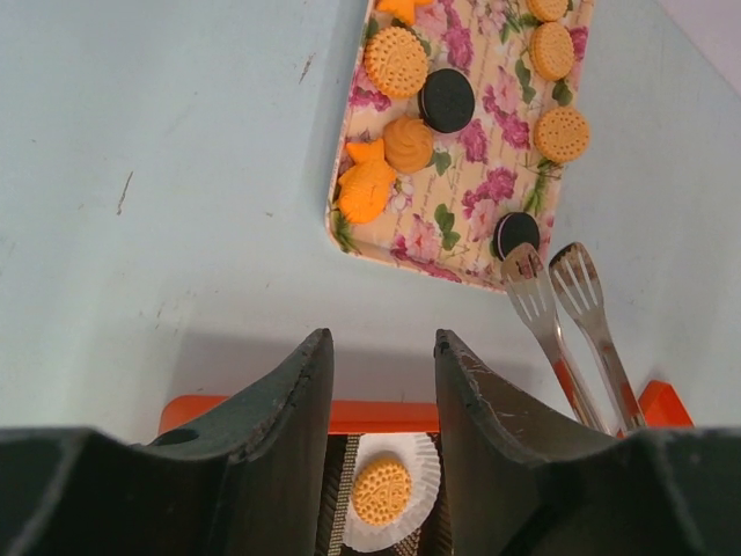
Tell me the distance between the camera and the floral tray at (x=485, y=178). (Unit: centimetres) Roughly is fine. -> 41 cm.
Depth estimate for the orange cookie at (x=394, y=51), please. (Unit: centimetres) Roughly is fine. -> 34 cm.
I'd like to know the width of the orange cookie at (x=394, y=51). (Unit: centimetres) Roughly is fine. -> 5 cm.
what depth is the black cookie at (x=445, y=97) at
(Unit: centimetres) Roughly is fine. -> 37 cm.
